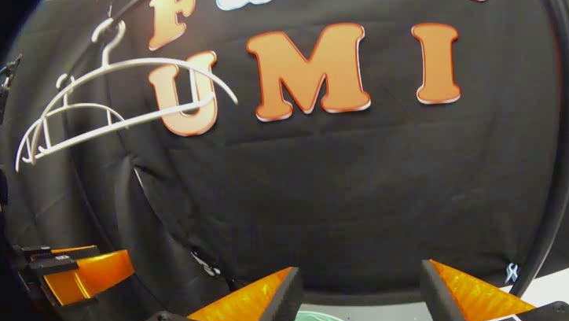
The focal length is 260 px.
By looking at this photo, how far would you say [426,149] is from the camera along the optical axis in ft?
2.48

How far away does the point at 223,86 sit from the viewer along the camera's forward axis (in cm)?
81.1

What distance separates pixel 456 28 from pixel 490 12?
0.613 feet

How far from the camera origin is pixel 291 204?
37.33 inches

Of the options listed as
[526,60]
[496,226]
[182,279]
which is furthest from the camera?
[182,279]

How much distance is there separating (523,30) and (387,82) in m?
0.63

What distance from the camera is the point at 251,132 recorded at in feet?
2.87

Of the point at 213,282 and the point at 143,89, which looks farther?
the point at 213,282

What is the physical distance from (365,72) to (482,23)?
0.50 m

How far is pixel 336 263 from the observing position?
1.02 m

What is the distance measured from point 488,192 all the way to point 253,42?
1088 mm

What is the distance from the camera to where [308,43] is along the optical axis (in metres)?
0.73

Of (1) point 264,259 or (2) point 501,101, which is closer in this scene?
(2) point 501,101

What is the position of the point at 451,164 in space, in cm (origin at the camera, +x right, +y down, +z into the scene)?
(58.5, 1.4, 74.9)

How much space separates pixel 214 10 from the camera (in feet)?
2.44

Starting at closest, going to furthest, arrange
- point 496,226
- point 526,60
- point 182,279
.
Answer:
point 526,60 → point 496,226 → point 182,279

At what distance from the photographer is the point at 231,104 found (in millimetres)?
852

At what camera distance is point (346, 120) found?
2.600 feet

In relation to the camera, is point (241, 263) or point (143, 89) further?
point (241, 263)

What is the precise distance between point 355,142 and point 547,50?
92.5 centimetres

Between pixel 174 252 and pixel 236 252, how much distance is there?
0.31 meters

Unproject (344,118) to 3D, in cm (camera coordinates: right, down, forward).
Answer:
(19.2, -15.6, 79.1)

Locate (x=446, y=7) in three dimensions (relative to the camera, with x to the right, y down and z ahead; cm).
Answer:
(49.0, -60.0, 56.8)
